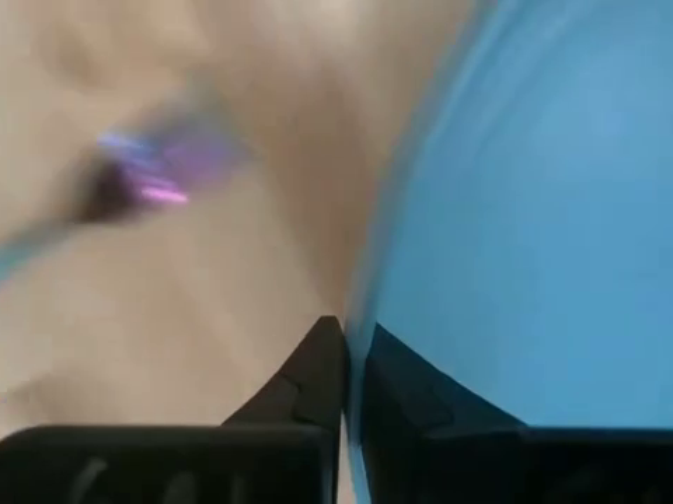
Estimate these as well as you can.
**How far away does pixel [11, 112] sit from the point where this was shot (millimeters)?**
around 145 mm

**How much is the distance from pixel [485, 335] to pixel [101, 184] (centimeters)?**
around 14 cm

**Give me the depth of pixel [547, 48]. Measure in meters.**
around 0.14 m

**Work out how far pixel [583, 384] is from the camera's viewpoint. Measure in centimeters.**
around 18 cm

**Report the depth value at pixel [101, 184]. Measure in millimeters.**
around 158 mm

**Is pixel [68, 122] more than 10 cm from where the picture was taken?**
yes

